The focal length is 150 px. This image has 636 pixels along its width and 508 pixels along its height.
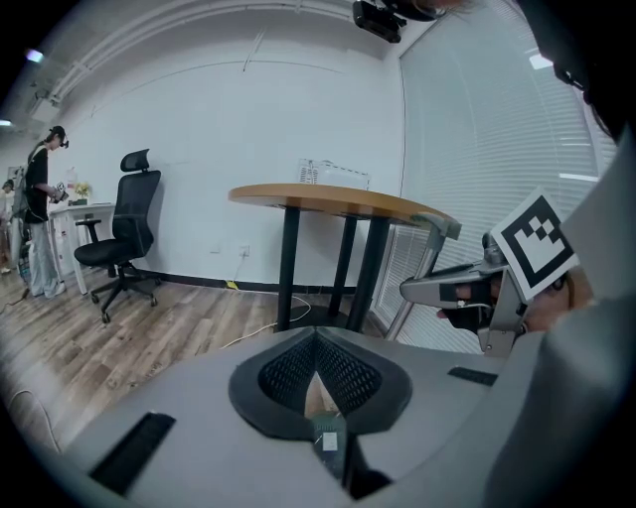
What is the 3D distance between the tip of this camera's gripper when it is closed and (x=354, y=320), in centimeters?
55.5

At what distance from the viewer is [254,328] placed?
0.785 meters

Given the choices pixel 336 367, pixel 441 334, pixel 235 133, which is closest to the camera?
pixel 336 367

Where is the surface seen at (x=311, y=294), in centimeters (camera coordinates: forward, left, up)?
(127.6, 2.4, -34.1)

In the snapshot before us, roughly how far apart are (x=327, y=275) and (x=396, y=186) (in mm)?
886

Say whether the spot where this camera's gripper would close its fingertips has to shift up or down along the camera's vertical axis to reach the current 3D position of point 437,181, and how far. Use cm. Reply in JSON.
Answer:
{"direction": "up", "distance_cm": 44.3}

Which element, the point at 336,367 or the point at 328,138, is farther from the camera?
the point at 328,138

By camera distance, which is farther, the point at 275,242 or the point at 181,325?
the point at 275,242

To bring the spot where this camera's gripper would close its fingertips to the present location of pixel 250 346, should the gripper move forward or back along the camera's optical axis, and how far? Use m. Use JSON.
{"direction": "back", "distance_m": 0.031}

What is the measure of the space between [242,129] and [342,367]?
133.6cm

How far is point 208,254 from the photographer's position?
3.432 feet

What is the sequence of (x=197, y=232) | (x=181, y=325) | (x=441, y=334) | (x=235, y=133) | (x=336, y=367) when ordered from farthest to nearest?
(x=197, y=232)
(x=235, y=133)
(x=181, y=325)
(x=441, y=334)
(x=336, y=367)

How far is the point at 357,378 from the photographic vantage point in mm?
65

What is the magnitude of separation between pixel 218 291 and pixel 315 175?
3.669 feet

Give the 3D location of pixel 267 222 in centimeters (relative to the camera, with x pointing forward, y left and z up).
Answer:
(104.6, 33.5, 23.4)

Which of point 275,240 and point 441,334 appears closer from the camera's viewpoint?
point 441,334

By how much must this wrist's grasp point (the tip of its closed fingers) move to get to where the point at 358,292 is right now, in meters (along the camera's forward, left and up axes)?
(0.451, -0.163, -0.092)

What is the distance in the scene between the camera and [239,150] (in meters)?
0.871

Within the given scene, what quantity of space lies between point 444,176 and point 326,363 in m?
0.936

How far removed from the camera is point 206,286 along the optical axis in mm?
1107

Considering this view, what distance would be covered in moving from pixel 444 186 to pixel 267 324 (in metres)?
1.238

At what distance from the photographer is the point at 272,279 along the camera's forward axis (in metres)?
1.175

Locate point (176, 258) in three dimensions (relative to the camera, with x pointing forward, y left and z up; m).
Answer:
(1.002, 1.159, -0.029)

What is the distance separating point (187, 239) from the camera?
3.227 ft

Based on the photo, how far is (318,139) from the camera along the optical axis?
2.993 ft

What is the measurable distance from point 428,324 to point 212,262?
59.80 inches

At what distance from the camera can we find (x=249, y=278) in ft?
3.757
